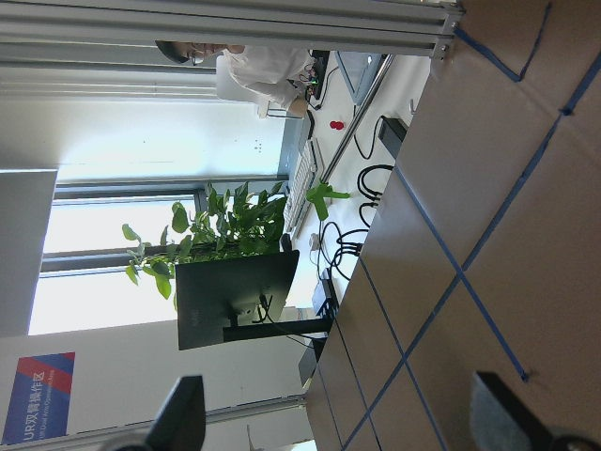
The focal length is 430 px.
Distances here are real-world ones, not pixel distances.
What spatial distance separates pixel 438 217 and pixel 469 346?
0.609ft

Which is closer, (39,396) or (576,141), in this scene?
(576,141)

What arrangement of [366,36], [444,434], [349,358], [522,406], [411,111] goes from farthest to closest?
[349,358], [411,111], [444,434], [366,36], [522,406]

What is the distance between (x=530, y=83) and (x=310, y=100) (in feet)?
3.140

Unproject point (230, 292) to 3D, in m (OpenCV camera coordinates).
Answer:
(-0.201, 0.186, 1.163)

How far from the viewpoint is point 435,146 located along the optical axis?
639 mm

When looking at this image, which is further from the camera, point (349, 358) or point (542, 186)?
point (349, 358)

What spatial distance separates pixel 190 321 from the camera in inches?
47.32

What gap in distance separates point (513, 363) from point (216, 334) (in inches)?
37.12

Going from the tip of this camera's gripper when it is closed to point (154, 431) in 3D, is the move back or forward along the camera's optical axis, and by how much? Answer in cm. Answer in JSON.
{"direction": "back", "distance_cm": 4.8}

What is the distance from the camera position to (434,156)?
25.31 inches

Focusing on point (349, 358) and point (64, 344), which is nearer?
point (349, 358)

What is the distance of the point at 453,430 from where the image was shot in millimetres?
644

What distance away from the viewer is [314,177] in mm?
1348

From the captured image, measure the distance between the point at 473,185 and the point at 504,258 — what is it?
10.4cm

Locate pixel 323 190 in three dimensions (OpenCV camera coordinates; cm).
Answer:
(4.5, -8.3, 109.5)

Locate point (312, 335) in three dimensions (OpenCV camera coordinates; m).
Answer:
(0.020, 0.352, 1.355)

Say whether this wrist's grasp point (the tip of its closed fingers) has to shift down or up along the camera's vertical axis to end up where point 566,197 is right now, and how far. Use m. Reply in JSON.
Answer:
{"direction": "up", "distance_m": 0.085}

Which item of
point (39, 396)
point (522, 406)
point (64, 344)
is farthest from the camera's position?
point (64, 344)

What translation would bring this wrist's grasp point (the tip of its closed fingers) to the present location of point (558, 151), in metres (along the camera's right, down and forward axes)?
(0.245, -0.132, 0.278)

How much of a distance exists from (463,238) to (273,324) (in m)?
0.804

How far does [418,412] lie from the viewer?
0.737 m

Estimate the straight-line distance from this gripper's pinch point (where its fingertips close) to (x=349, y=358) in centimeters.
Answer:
90.5

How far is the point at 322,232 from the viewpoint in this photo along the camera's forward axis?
1.337 m

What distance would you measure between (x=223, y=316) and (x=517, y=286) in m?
0.896

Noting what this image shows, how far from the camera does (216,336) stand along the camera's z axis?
1.305m

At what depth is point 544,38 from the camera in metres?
0.444
